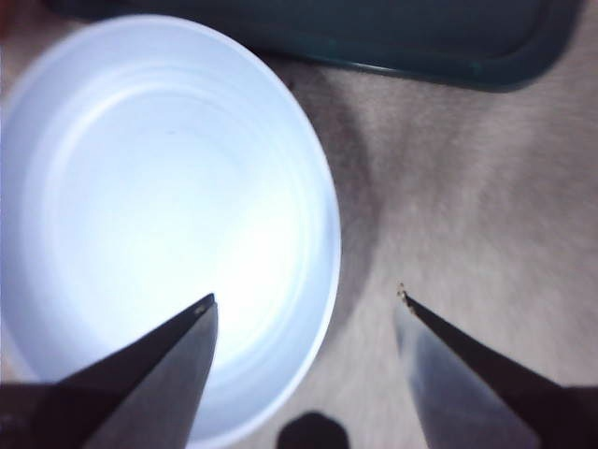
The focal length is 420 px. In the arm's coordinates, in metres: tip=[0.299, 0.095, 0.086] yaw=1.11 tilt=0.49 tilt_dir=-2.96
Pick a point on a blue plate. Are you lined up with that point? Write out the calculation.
Blue plate: pixel (160, 215)
Where the gripper would land: (354, 291)
Offset right in the image ≈ -0.101 m
Offset up in the image ≈ 0.033 m
Image right, in the arm's axes = (cos(yaw), sin(yaw)) = (cos(1.11), sin(1.11)) = (0.445, 0.896)
Image up, in the arm's axes = (-sin(yaw), cos(yaw)) = (-0.896, 0.445)
Move = offset right × image right + offset up × image up = -0.101 × (0.445, 0.896) + 0.033 × (-0.896, 0.445) = (-0.075, -0.076) m
Target = tip + move = (0.299, 0.095) + (-0.075, -0.076) = (0.224, 0.019) m
Length of the move = √((-0.075)² + (-0.076)²) = 0.107 m
Lined up (within 0.02 m)? 0.107 ≥ 0.02, so no
